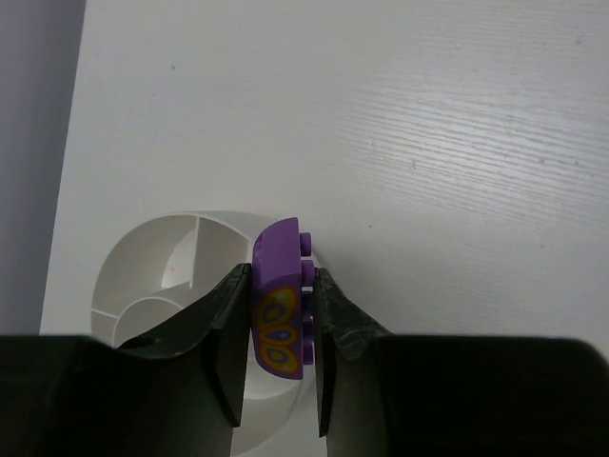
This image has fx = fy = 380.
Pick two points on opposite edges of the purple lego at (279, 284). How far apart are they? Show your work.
Actual size ≈ 6.2 cm
Opposite edges: (273, 374), (285, 219)
Apparent size = √((285 - 273)² + (374 - 219)²) = 155 px
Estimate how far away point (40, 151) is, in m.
0.382
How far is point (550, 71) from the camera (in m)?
0.232
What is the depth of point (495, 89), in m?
0.242
